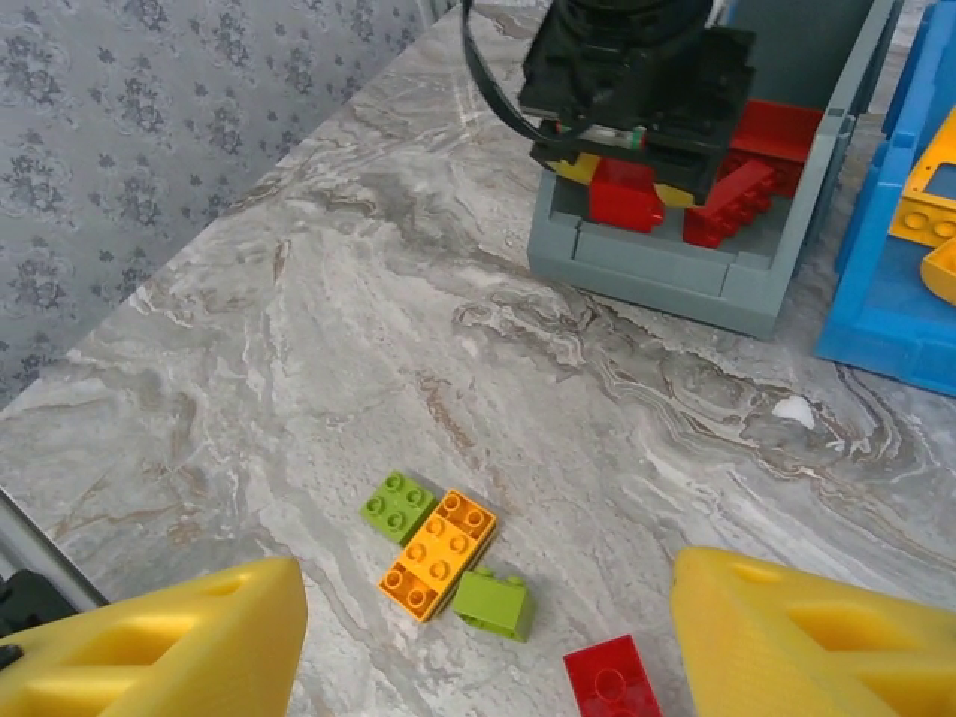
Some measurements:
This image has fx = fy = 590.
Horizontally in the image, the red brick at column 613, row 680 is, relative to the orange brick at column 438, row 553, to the right.
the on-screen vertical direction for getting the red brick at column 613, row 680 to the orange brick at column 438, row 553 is up
